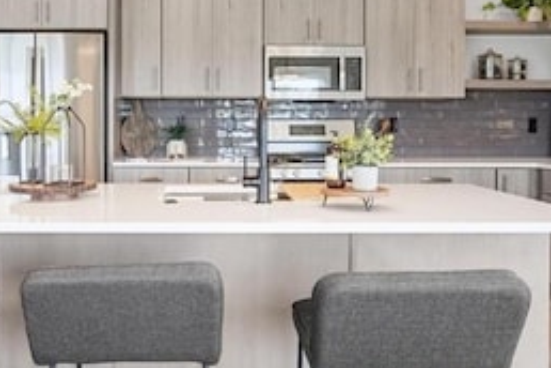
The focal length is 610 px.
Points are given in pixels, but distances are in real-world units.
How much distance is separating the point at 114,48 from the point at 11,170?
106cm

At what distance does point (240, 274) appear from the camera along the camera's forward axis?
206 cm

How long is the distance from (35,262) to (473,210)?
1.40 meters

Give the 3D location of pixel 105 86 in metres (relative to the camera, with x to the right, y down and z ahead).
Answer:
(-1.14, -0.65, 3.95)

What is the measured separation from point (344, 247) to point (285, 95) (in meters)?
2.42

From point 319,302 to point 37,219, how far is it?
2.67 ft

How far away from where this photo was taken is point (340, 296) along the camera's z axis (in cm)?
147

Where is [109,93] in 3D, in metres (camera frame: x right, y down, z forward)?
(-1.12, -0.62, 3.97)

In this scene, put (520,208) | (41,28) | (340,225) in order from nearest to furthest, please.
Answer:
1. (340,225)
2. (520,208)
3. (41,28)

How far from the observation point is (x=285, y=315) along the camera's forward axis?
6.85ft

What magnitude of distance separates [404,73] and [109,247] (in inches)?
119

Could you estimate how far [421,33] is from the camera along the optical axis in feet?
14.5

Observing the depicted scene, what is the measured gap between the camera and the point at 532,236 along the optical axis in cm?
210

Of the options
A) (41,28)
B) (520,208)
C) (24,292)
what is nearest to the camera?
(24,292)

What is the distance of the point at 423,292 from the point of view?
1475mm

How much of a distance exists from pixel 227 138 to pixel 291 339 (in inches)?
106

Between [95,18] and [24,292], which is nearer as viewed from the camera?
[24,292]

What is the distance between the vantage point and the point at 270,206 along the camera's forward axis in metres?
2.03

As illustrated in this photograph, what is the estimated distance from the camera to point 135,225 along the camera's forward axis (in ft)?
5.45

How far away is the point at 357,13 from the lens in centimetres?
437

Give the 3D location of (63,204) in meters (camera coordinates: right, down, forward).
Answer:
(-0.73, 0.07, 2.04)

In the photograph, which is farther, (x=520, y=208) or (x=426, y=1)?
(x=426, y=1)
